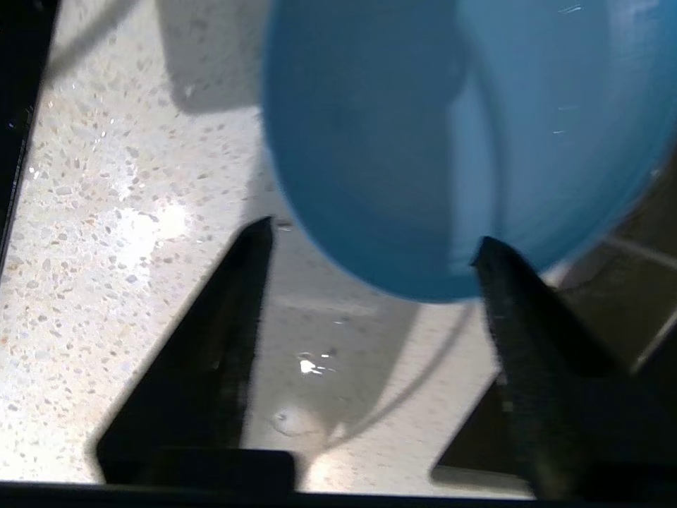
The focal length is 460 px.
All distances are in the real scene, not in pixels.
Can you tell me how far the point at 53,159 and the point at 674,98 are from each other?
280 millimetres

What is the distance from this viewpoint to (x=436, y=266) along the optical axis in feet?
0.825

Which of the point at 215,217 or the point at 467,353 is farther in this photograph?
the point at 467,353

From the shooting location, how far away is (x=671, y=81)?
8.78 inches

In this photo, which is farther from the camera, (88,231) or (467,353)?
(467,353)

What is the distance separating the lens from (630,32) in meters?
0.225

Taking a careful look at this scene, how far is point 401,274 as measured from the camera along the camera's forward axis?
9.48 inches

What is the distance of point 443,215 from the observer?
0.249m

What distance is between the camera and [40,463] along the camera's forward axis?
0.744ft

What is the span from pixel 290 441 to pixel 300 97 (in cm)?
19.5

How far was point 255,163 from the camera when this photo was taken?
206 millimetres

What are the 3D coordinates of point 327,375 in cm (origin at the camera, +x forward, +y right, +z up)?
(26.1, -0.6, -6.9)

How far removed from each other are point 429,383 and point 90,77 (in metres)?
0.243

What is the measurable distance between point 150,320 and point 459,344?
17.9 centimetres

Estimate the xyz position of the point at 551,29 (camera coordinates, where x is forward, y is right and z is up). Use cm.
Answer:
(22.6, 10.4, 11.0)

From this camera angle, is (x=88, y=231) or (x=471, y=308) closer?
(x=88, y=231)

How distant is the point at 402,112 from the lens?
0.224 meters

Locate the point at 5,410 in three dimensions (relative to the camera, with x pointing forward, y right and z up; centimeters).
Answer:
(21.1, -15.6, -7.3)

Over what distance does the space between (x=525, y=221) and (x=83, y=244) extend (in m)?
0.224

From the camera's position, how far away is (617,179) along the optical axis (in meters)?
0.242

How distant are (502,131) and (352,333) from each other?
135 mm
